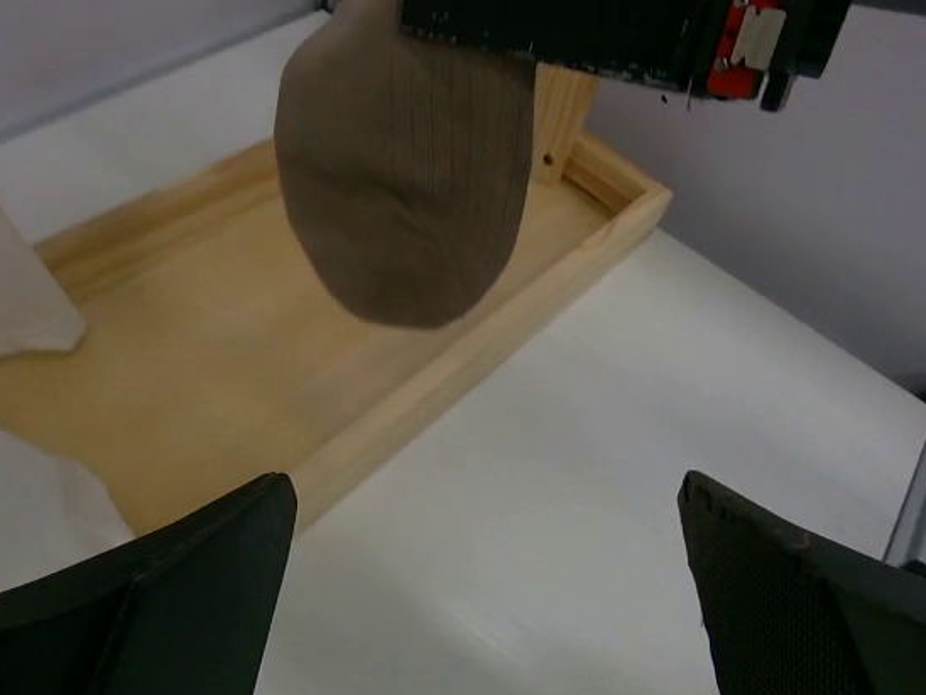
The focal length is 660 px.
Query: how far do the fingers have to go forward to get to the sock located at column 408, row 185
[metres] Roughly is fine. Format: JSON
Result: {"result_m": 0.09}
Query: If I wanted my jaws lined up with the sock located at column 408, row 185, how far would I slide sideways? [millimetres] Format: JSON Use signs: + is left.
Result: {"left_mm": 21}
